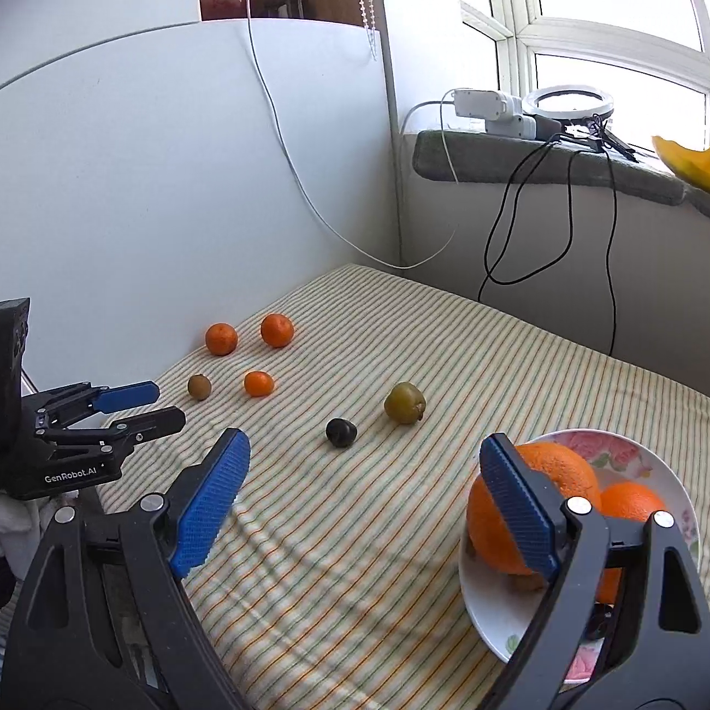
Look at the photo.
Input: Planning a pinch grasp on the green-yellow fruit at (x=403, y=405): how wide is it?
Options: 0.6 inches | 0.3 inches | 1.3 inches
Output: 1.3 inches
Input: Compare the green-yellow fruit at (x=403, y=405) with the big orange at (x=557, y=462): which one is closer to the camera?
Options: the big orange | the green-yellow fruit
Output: the big orange
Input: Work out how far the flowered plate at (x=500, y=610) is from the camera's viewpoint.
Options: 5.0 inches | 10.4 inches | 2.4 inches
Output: 5.0 inches
